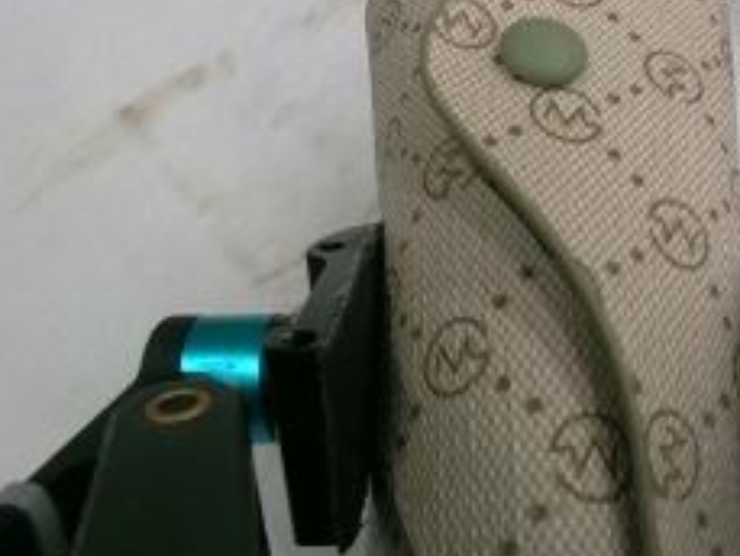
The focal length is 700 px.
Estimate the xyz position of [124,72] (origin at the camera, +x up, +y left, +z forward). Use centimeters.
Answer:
(5.1, 6.0, 19.3)

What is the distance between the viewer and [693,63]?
0.292 feet

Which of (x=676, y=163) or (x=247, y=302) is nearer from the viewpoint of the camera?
(x=676, y=163)

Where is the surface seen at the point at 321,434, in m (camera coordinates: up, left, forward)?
(-0.017, 0.005, 0.076)

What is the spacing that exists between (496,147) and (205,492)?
0.05 meters

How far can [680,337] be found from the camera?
7.4 cm

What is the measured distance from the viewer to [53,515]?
0.07 metres

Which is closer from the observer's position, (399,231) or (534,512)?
(534,512)

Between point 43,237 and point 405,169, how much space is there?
0.352 ft

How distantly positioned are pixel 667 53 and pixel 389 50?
0.04 m

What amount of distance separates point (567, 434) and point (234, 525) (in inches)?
1.33

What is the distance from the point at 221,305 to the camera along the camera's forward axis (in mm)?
152

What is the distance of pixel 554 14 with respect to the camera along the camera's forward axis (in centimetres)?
8.9

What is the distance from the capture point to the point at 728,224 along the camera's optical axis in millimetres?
83

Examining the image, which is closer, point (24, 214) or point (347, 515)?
point (347, 515)

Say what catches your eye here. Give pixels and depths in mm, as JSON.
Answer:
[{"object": "beige pouch", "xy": [560, 331], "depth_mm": 74}]

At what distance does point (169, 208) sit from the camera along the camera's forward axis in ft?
0.55

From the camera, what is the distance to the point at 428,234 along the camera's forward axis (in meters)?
0.09
